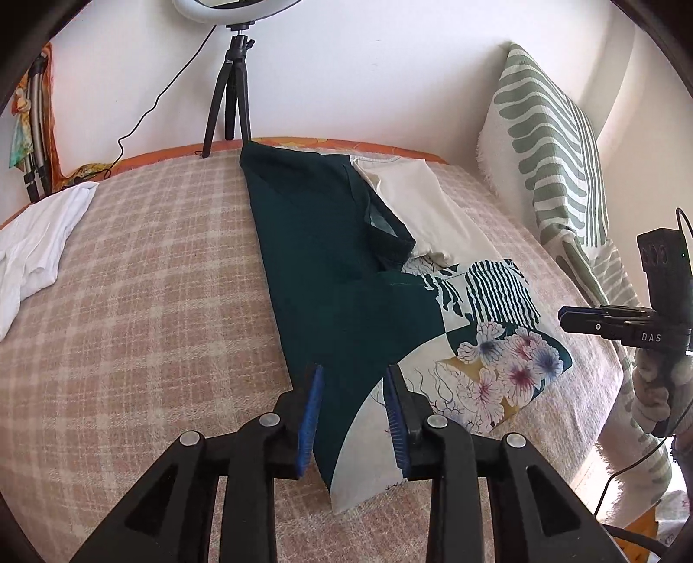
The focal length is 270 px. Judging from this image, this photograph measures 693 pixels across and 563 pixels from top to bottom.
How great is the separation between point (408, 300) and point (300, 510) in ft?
0.535

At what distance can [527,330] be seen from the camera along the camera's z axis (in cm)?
21.6

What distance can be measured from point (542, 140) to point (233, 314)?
0.638 meters

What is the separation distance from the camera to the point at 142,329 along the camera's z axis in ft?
0.491

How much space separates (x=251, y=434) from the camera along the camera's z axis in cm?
6.8

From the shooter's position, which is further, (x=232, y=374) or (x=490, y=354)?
(x=490, y=354)

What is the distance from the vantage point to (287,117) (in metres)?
0.403

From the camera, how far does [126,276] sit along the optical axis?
0.170 meters

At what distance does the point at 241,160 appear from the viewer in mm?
306

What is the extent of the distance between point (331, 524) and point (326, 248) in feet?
0.686

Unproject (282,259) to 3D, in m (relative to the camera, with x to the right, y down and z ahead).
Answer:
(-0.055, -0.033, 0.213)

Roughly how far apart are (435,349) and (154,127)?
1.774 feet

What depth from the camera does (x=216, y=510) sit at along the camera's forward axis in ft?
0.325

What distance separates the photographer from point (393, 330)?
18.7 cm

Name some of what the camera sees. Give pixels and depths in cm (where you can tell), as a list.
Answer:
- white garment (39, 242)
- green patterned pillow (550, 143): 36.5 cm
- plaid bed cover (143, 328): 15.0 cm
- tripod (231, 108): 32.6 cm

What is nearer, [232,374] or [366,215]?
[232,374]

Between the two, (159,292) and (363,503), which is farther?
(159,292)

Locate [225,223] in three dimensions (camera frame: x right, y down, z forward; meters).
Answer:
(-0.121, -0.074, 0.233)
